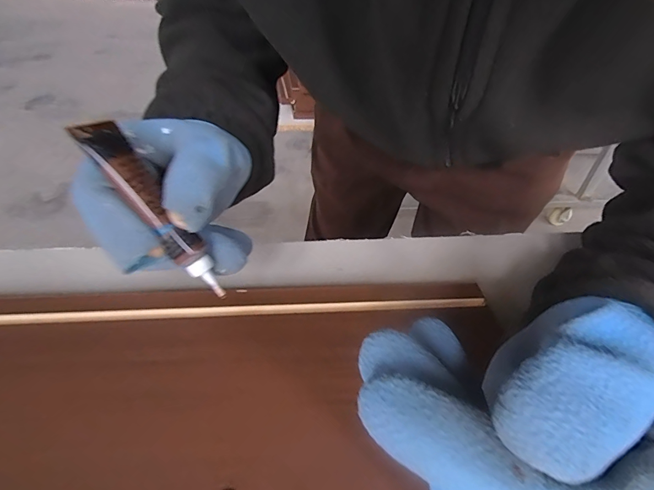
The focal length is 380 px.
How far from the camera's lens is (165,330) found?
0.206 m

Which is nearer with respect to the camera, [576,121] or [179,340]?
[179,340]

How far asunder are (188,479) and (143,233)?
0.107 meters

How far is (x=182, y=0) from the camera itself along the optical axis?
0.295 metres

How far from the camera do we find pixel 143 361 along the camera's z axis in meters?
0.191

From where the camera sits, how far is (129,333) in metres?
0.203

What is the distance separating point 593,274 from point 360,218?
1.666 ft

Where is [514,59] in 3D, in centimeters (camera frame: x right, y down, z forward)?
(9.5, -9.5, 19.3)

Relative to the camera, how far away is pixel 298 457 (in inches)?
6.30

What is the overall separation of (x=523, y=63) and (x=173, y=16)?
25.9 cm

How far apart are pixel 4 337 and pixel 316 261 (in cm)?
18.6

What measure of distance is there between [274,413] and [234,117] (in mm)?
189

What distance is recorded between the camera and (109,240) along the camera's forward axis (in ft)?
0.565

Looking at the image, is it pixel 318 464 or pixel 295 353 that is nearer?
pixel 318 464

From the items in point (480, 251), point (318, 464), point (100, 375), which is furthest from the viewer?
point (480, 251)

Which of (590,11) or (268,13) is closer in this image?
(590,11)

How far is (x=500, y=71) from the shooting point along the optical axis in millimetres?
198

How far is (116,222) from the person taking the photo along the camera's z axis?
0.173 metres

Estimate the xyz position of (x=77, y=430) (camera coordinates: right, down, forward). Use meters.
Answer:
(-0.109, 0.081, 0.164)

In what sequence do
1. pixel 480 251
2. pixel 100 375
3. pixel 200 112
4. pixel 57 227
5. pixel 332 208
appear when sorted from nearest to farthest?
pixel 100 375 → pixel 200 112 → pixel 480 251 → pixel 332 208 → pixel 57 227

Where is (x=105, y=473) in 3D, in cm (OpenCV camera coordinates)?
(-8.9, 9.2, 15.1)

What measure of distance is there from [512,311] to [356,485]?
0.156 m

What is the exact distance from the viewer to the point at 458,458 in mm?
85
